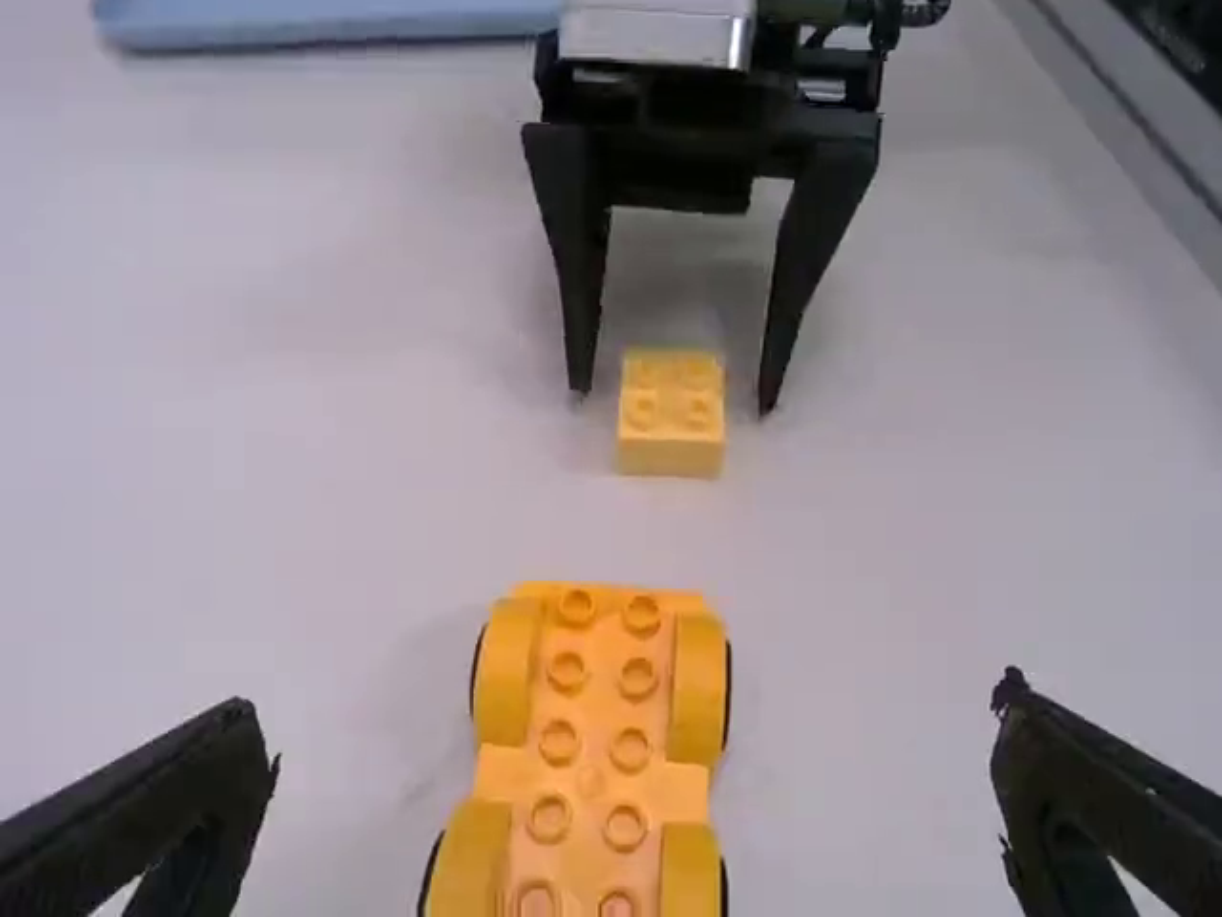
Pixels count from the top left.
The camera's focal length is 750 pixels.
<question>What's the depth of the yellow brick in this frame?</question>
<answer>~22.7 cm</answer>
<question>What's the yellow brick's width?</question>
<answer>~3.2 cm</answer>
